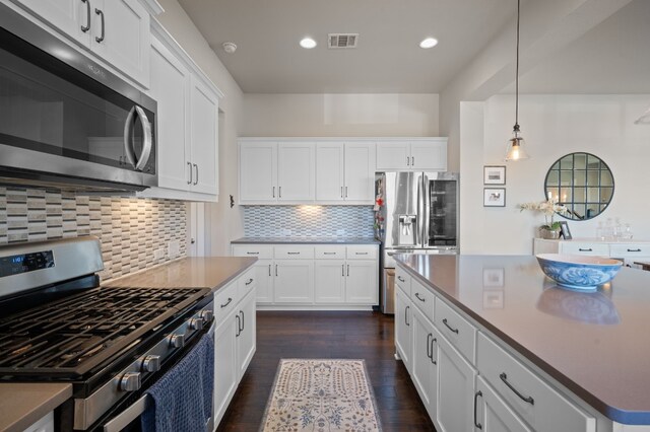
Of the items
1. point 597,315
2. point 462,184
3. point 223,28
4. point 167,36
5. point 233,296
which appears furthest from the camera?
point 462,184

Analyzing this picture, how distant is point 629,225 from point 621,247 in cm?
70

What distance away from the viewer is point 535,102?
4398mm

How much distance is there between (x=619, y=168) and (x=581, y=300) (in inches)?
180

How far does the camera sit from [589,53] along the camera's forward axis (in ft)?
10.5

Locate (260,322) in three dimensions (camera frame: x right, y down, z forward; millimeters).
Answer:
(-753, 1251, 3525)

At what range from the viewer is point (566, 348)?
86cm

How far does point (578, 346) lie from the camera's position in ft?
2.86

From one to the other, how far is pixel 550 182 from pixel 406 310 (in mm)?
3644

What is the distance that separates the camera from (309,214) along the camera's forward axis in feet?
14.5

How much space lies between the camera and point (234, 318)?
77.1 inches

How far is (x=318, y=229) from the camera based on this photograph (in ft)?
14.5

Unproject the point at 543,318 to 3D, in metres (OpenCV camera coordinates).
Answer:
(0.79, 0.37, 1.10)

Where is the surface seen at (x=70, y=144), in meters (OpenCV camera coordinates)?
(-0.80, -0.23, 0.95)

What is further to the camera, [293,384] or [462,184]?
[462,184]

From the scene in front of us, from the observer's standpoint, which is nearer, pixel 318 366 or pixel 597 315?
pixel 597 315

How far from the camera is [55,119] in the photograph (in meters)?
0.90

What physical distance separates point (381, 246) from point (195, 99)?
2.72 m

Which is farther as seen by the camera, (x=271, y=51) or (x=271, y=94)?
(x=271, y=94)

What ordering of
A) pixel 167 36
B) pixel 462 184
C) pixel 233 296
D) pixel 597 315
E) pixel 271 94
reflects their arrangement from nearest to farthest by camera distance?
pixel 597 315 → pixel 167 36 → pixel 233 296 → pixel 462 184 → pixel 271 94

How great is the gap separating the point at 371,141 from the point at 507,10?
196 cm

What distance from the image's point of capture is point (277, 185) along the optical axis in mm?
4141

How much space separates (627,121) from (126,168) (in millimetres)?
6213
